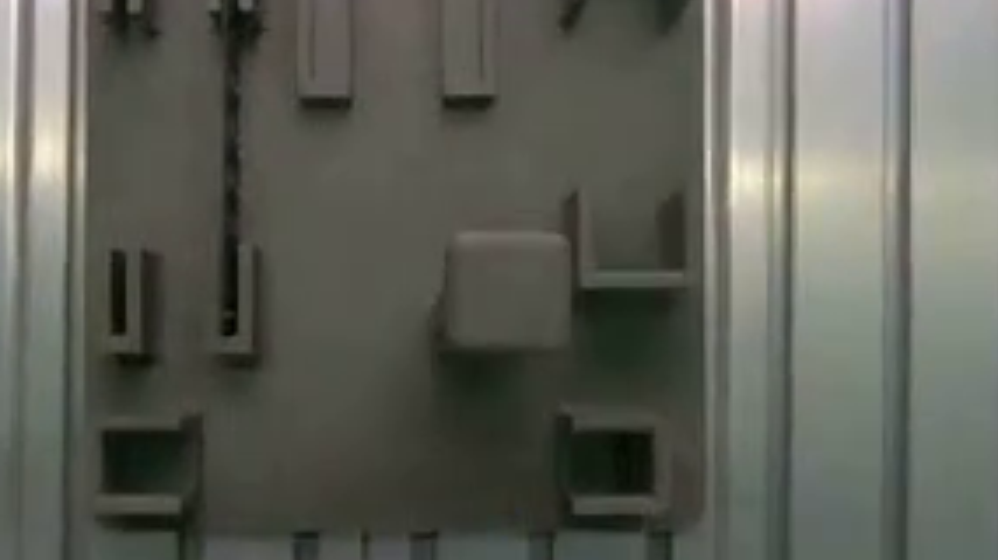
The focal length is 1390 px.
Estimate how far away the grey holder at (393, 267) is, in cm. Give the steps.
True size ≈ 20.4 cm
Edge pixels: (85, 210), (702, 210)
Size in pixels = 702 − 85 = 617 px
Depth = focal length × true size / size in pixels = 1390 × 20.4 / 617 = 46.0 cm
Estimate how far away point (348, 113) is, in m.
0.466
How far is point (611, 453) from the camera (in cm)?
44.0
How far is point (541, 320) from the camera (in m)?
0.326
